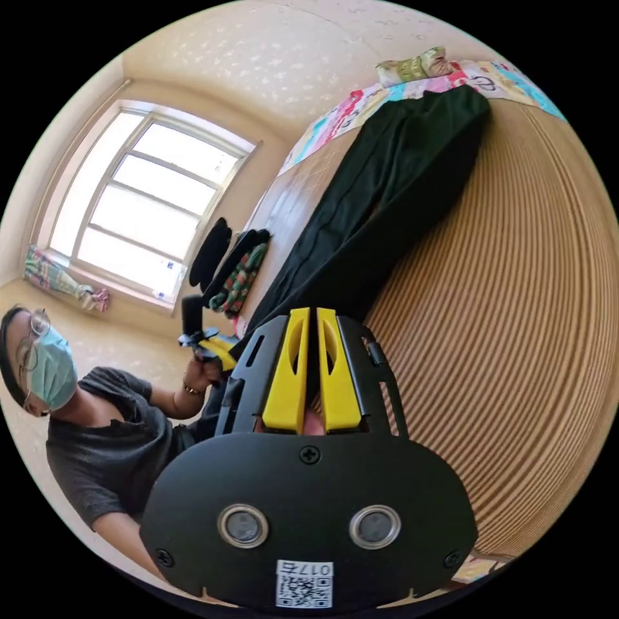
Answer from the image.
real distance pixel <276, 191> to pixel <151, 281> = 1.408 meters
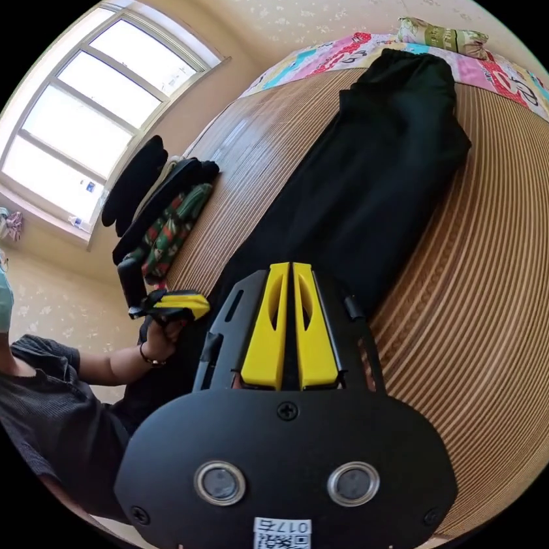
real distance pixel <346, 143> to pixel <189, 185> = 0.380 meters
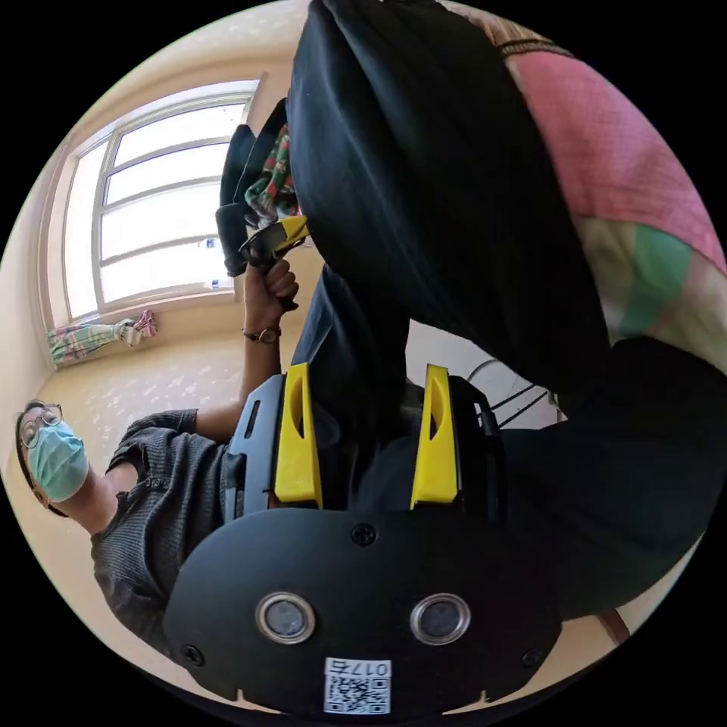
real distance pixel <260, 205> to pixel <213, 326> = 1.335 meters
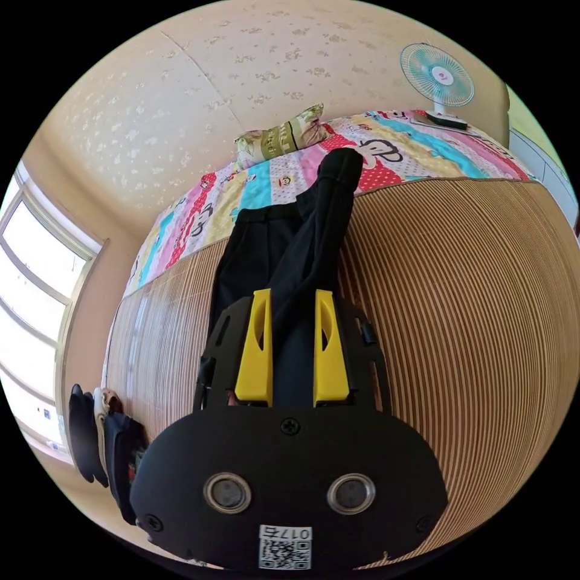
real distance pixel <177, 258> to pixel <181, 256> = 0.024 meters
